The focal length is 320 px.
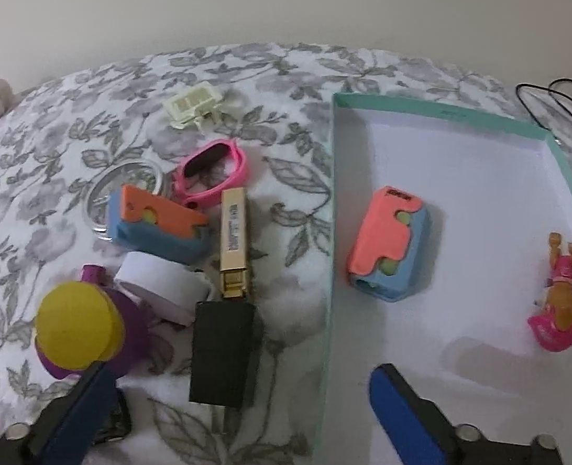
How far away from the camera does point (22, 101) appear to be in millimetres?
440

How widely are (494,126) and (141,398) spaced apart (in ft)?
1.163

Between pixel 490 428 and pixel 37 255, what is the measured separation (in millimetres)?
364

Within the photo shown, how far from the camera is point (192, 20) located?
397 millimetres

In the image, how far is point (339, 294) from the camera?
185 millimetres

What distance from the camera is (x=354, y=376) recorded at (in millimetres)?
159

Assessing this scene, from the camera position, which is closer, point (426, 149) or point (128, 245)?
point (128, 245)

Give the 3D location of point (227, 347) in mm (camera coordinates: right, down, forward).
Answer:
(-26, 52, 138)

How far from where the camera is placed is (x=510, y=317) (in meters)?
0.167

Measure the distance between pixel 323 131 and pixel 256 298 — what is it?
0.158 metres

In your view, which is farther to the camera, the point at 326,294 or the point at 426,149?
the point at 426,149

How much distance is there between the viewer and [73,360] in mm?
116

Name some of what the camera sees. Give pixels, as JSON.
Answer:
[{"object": "mint-rimmed white tray", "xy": [325, 322]}]

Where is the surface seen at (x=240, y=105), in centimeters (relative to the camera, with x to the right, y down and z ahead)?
(-4.2, -12.7, 30.2)

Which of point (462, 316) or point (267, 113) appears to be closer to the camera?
point (462, 316)

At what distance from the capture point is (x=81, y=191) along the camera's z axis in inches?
10.23

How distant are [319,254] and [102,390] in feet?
0.491

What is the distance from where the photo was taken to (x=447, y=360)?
6.22 inches
